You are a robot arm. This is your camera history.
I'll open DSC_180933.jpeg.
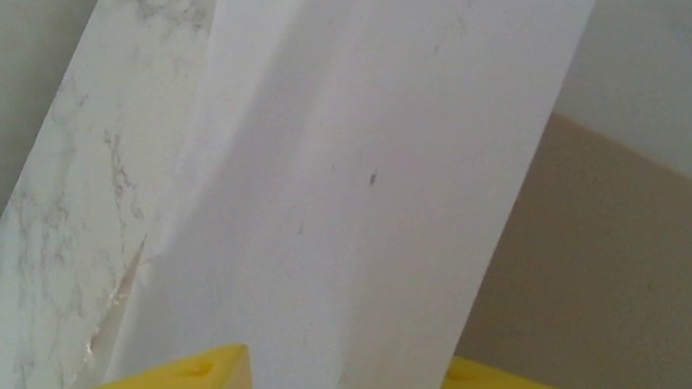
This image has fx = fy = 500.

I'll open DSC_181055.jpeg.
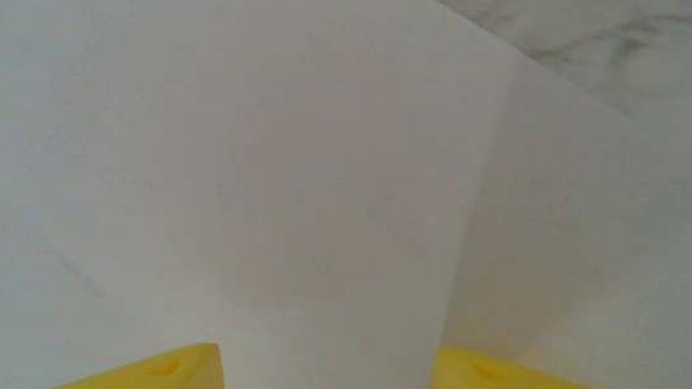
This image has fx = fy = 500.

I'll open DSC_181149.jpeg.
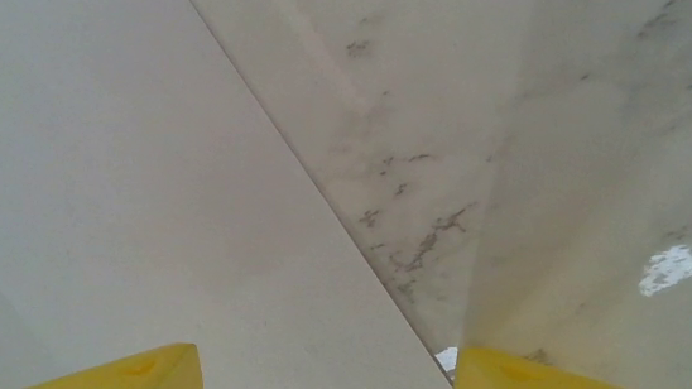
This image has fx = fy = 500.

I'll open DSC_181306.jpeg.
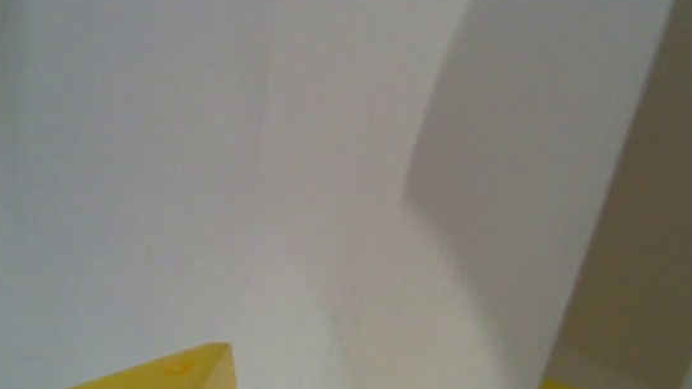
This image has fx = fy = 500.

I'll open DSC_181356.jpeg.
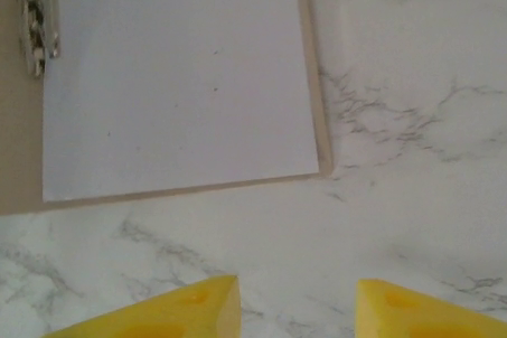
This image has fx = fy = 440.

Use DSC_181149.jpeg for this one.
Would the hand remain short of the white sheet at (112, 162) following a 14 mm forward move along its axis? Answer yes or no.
yes
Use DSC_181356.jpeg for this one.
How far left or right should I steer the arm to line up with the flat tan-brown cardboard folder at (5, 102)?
left: 245 mm
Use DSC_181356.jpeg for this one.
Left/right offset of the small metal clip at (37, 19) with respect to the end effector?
left: 215 mm
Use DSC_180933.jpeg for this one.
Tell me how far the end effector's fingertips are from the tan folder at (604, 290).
roughly 62 mm
